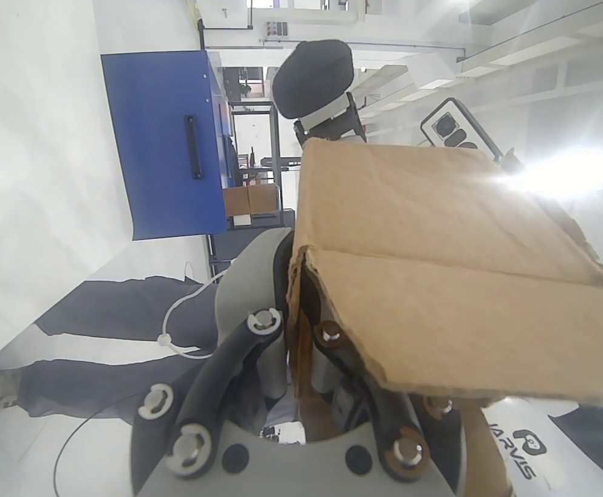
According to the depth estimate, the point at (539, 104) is 4.90 m from the camera.
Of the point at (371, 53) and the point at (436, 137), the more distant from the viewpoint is the point at (371, 53).
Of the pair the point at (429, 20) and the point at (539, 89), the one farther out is the point at (429, 20).
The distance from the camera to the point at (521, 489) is 0.27 m.
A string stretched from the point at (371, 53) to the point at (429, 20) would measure 1.25 m.
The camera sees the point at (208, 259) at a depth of 5.25 m.
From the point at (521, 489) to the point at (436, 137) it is 0.36 m.
